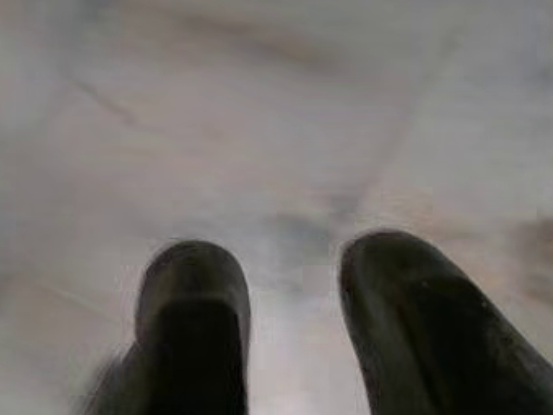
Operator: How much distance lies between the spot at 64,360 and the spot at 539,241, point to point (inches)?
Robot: 20.7
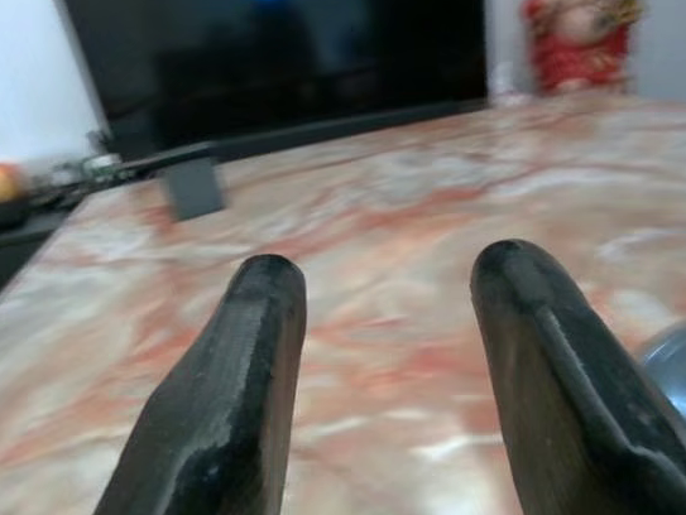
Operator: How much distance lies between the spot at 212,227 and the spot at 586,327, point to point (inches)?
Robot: 21.1
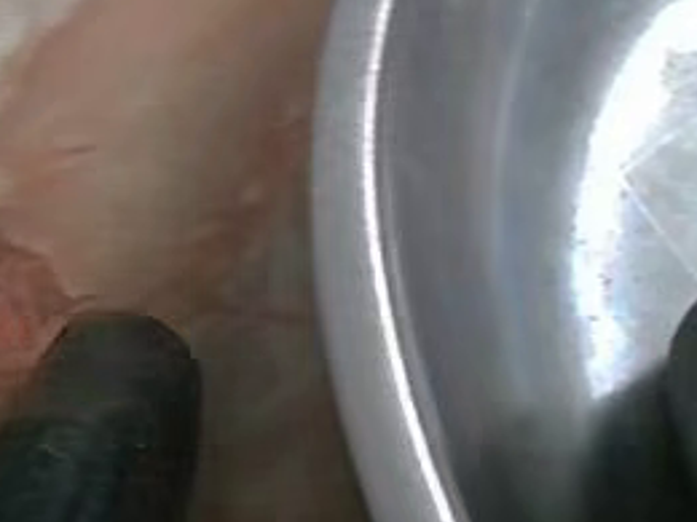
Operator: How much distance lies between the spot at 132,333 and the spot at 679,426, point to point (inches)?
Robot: 2.0
